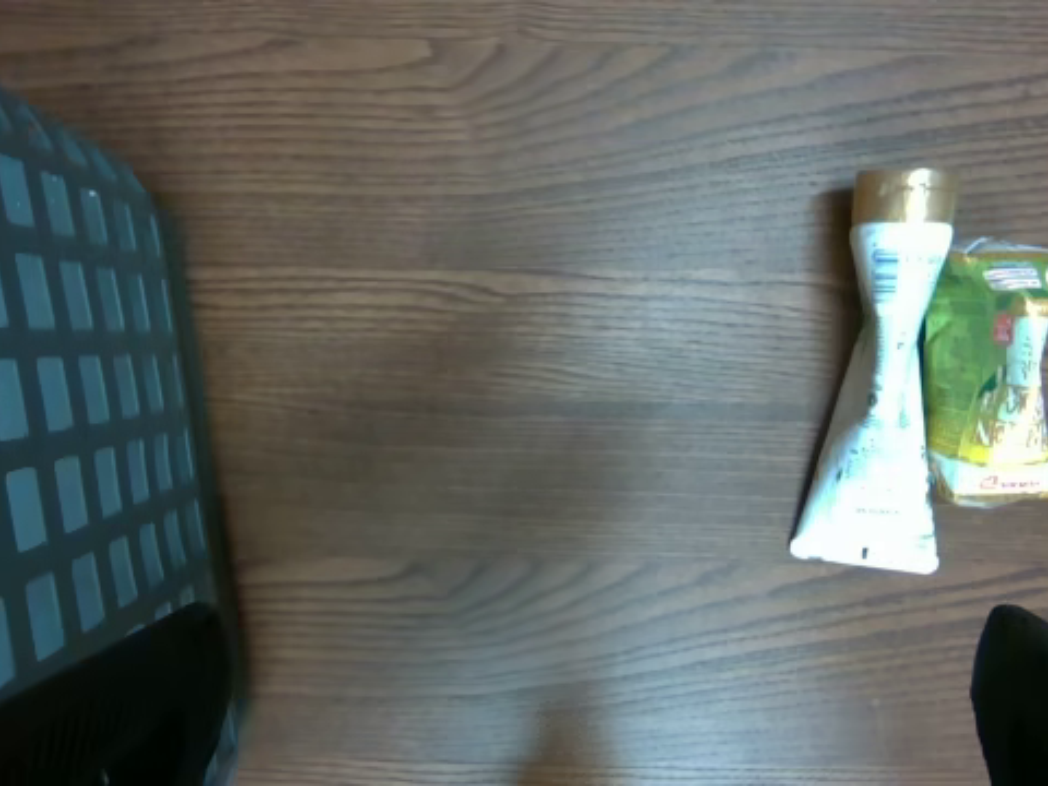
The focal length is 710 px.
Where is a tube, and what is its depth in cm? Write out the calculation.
Location: (865, 514)
Edges: (864, 563), (883, 171)
Apparent size = √((883 - 864)² + (563 - 171)²) = 392 px
Real size ≈ 20.4 cm
Depth = focal length · real size / apparent size = 710 · 20.4 / 392 = 36.9 cm
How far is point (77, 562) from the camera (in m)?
0.26
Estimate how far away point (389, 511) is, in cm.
40.1
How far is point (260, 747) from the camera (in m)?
0.41
